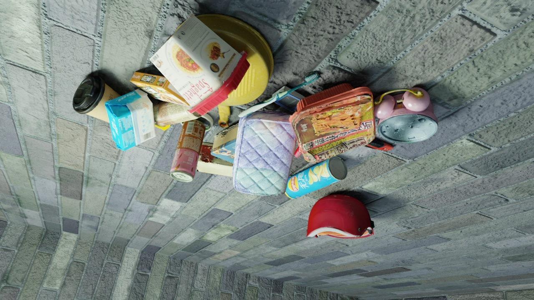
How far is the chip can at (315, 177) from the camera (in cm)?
110.6
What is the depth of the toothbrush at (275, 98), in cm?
77.8
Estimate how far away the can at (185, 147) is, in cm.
92.6
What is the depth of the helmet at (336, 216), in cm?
126.9
